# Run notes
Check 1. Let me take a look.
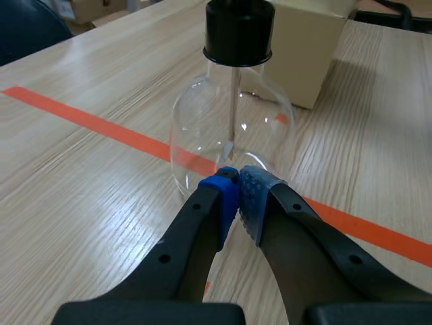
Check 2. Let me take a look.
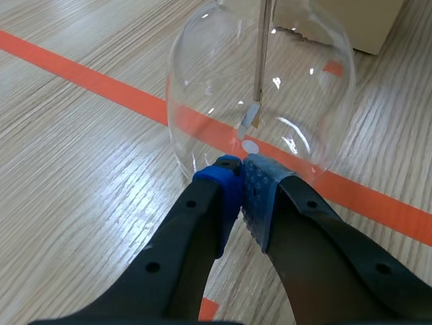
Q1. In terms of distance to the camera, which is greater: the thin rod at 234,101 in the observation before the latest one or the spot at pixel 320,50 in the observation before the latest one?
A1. The spot at pixel 320,50 in the observation before the latest one

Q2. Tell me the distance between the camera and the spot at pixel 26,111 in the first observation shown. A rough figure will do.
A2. Approximately 298 millimetres

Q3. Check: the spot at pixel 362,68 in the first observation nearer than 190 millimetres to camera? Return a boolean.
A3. False

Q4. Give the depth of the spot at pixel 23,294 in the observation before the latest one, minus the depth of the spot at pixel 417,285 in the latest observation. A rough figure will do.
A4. 94 millimetres

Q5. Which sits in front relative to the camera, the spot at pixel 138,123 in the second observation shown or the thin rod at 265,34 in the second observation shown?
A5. The thin rod at 265,34 in the second observation shown

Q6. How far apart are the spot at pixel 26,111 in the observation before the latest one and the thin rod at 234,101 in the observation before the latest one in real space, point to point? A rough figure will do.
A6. Approximately 269 millimetres

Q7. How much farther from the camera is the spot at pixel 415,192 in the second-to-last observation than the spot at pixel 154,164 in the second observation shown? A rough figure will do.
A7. 35 millimetres

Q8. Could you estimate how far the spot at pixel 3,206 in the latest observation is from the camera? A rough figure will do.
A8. Approximately 184 millimetres

